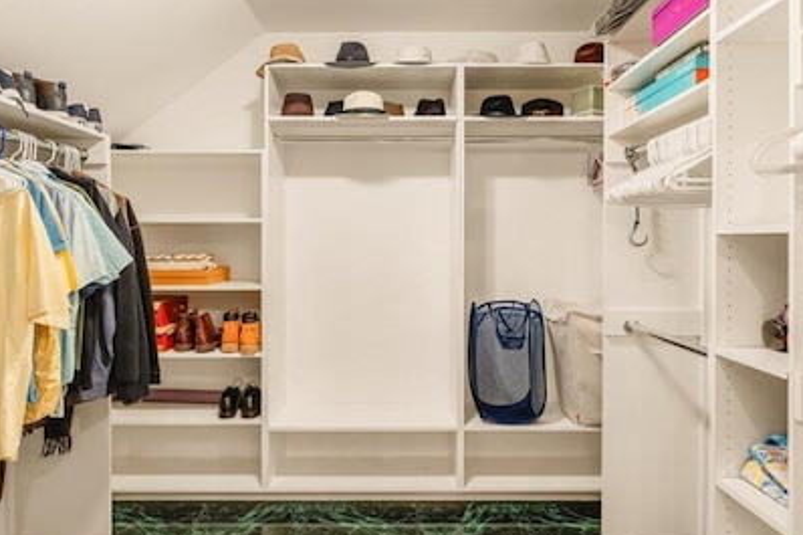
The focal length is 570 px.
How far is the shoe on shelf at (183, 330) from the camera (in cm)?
275.2
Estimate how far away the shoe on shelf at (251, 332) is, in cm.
270.7
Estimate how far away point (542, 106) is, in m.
2.68
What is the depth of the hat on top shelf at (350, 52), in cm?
260.7
